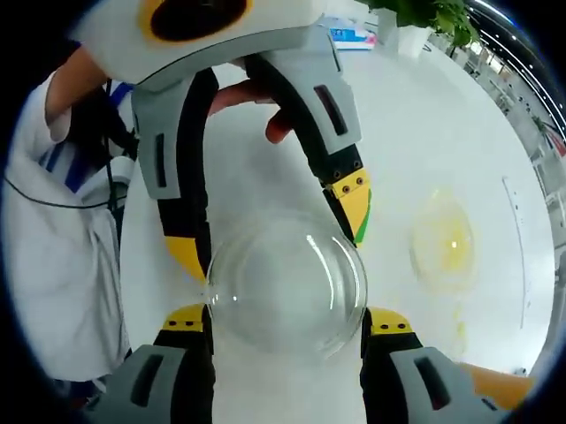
From the lens, the spot at pixel x=430, y=249 is about 5.2 inches away.
From the lens, the spot at pixel x=378, y=106 is about 7.5 inches away.
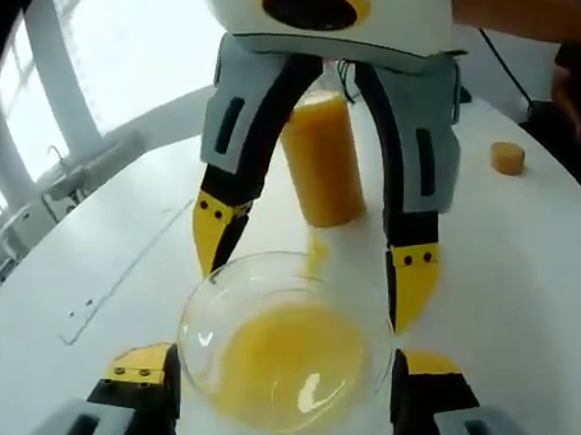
From the lens, the spot at pixel x=218, y=431 is about 4.7 inches away.
From the lens, the spot at pixel x=92, y=135 is about 61.1 inches away.
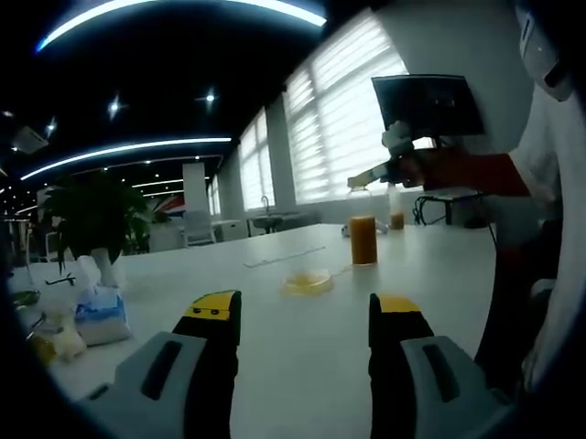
From the lens, the spot at pixel x=245, y=198 is about 163.3 inches away.
From the lens, the spot at pixel x=244, y=178 is about 162.2 inches away.
